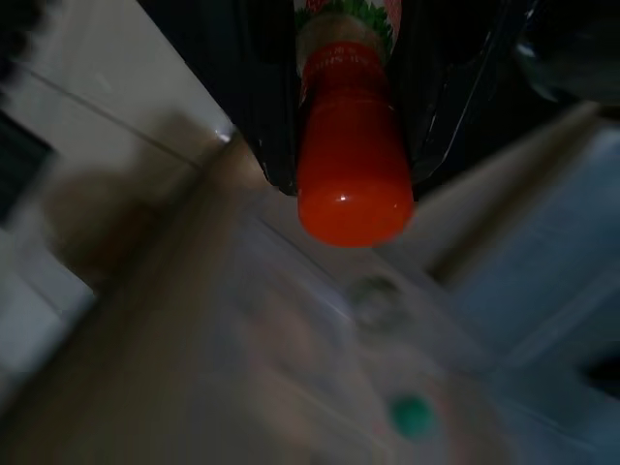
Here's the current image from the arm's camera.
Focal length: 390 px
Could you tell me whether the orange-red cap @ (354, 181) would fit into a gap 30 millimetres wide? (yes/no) yes
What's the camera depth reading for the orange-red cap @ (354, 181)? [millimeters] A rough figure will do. 68 millimetres
